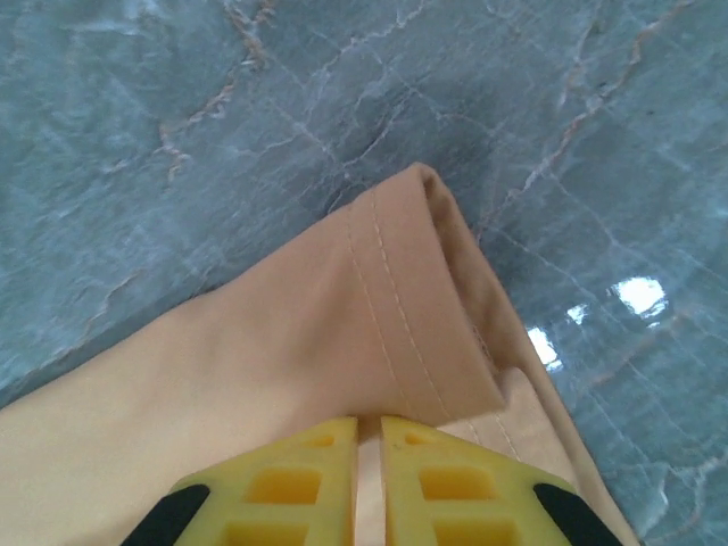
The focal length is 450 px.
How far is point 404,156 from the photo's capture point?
0.10 m

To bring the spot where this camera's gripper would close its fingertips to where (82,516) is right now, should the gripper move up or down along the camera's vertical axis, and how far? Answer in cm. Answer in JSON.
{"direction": "down", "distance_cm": 3.6}

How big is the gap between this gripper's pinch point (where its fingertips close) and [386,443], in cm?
1.8

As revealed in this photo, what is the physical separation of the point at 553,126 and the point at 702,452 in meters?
0.09

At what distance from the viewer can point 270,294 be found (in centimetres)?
9.7

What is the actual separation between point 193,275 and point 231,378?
0.095 ft

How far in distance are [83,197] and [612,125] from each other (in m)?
0.12

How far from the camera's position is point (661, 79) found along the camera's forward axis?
0.292 feet

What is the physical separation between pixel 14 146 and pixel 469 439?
5.21 inches

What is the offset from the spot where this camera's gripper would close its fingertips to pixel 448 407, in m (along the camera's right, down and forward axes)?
(0.015, -0.008, -0.007)

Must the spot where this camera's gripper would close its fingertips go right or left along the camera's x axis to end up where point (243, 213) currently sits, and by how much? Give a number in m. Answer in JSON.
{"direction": "left", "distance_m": 0.030}

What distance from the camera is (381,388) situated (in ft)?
0.30

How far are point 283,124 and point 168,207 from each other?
3.6 centimetres

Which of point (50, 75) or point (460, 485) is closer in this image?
point (460, 485)

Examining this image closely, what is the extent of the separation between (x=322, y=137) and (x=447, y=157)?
28 millimetres

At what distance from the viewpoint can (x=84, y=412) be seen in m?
0.12

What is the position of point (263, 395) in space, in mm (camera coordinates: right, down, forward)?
(-24, 29, 101)

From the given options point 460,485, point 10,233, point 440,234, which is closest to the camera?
point 460,485

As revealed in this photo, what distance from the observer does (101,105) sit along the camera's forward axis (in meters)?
0.10

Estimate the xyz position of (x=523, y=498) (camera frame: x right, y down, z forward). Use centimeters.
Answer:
(2.1, 3.1, 6.0)

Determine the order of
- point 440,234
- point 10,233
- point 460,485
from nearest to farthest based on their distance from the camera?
1. point 460,485
2. point 440,234
3. point 10,233

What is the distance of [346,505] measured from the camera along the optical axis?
0.197 feet

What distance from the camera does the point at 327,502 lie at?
0.06 m

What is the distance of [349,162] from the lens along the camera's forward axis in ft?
0.33

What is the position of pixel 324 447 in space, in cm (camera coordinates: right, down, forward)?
(-0.8, 3.0, 7.6)

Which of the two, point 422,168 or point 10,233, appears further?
point 10,233
